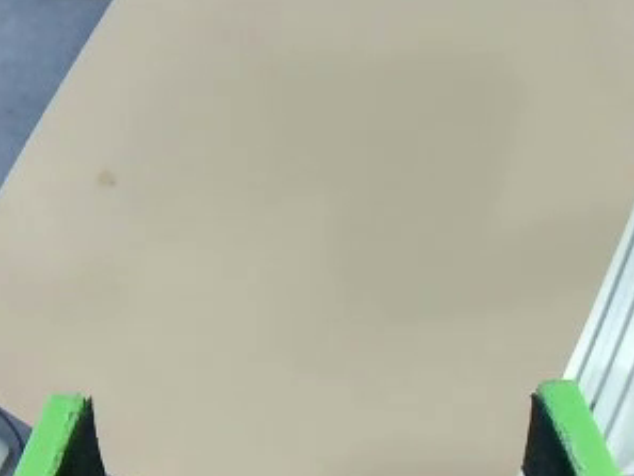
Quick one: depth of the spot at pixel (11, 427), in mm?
1611

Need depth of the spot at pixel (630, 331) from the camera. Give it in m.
0.865

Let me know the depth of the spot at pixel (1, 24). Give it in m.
1.782

